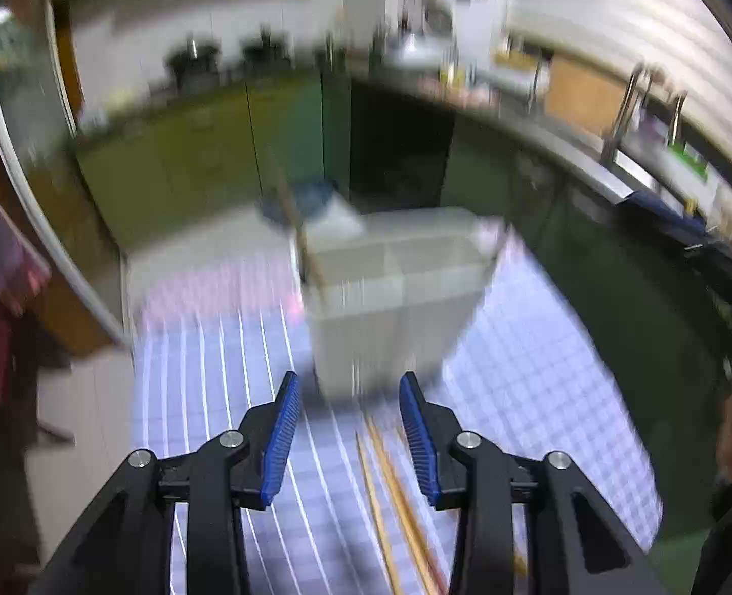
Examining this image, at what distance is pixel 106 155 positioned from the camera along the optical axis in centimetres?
91.9

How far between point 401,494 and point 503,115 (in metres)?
1.013

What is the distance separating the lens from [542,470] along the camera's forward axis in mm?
64

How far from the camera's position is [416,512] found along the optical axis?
234mm

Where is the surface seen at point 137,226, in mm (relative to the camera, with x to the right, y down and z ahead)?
(-1182, -382, 1277)

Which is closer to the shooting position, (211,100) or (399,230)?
(399,230)

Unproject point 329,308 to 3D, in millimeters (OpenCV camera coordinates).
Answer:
(-22, 6, 185)

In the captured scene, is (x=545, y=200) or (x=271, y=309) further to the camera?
(x=545, y=200)

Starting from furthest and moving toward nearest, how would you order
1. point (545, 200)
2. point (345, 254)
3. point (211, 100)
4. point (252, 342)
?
point (211, 100) → point (545, 200) → point (252, 342) → point (345, 254)

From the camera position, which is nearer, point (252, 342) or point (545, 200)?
point (252, 342)

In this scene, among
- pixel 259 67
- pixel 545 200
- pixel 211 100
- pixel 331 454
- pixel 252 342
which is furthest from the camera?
pixel 259 67

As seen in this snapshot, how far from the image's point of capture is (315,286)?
196 mm

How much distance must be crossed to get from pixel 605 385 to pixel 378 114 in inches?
47.79

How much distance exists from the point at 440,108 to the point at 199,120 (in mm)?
1061

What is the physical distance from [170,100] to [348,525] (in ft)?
5.091

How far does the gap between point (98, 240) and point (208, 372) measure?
1356 millimetres

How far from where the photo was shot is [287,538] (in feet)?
0.690

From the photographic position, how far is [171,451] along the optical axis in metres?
0.247

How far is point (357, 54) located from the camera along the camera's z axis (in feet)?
5.101

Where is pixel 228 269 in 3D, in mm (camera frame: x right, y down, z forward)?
(-194, -40, 411)

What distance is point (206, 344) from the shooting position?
0.333 meters

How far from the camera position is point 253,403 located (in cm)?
29.4

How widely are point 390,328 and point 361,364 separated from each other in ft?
0.185
